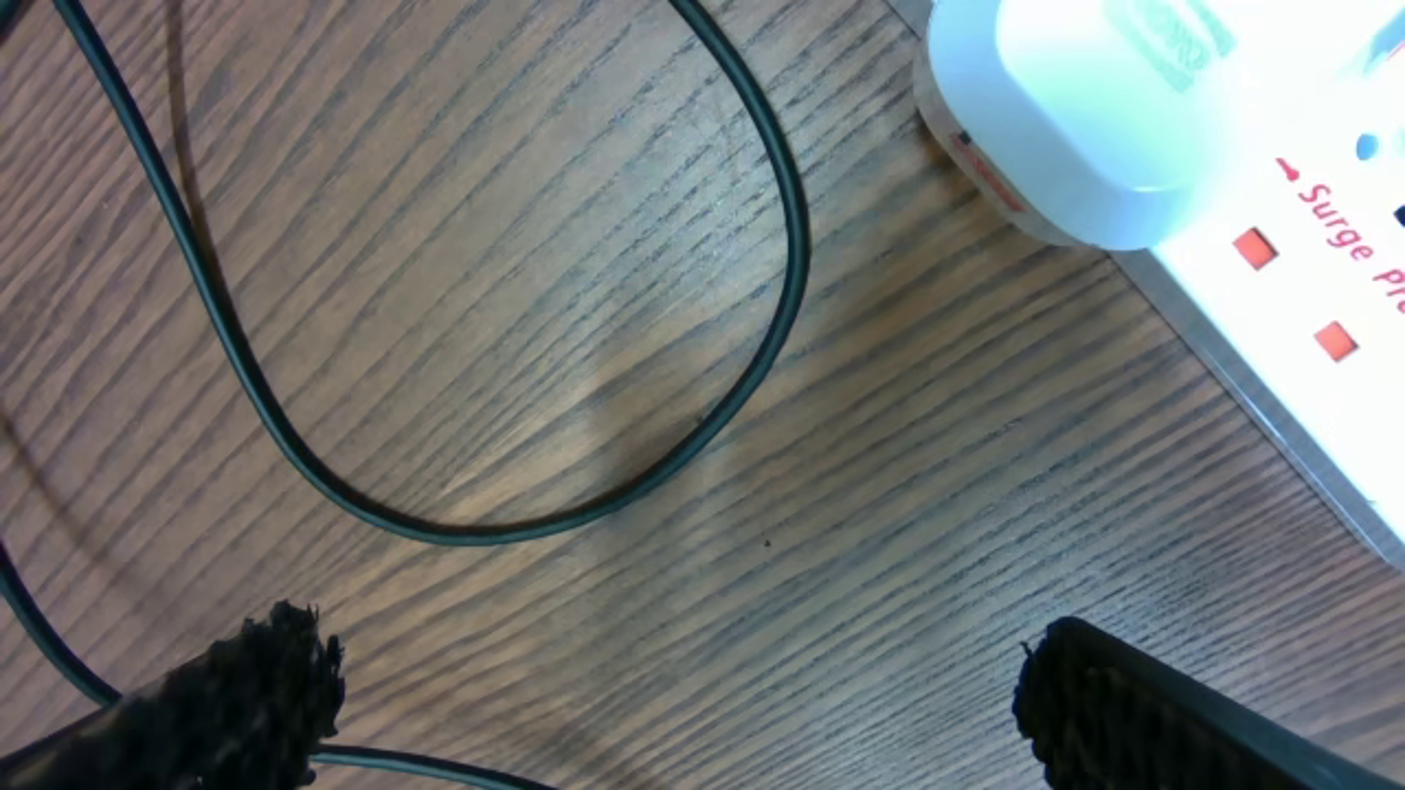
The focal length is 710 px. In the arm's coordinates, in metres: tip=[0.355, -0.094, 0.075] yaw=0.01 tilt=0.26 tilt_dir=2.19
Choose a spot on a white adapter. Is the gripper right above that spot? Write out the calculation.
White adapter: at (1173, 130)
Spot straight below the gripper: (748, 461)
Error right in the picture ≈ 0.061 m
Error up in the picture ≈ 0.068 m
Picture right, in the arm's axes = (cos(yaw), sin(yaw)) = (cos(0.01), sin(0.01)) = (1.000, 0.010)
Picture up, in the arm's axes = (-sin(yaw), cos(yaw)) = (-0.010, 1.000)
Move = error right × picture right + error up × picture up = 0.061 × (1.000, 0.010) + 0.068 × (-0.010, 1.000) = (0.060, 0.069) m
Target = tip + move = (0.355, -0.094) + (0.060, 0.069) = (0.415, -0.025) m
Distance to move = √(0.060² + 0.069²) = 0.091 m
Lined up (within 0.02 m)? 0.091 ≥ 0.02, so no
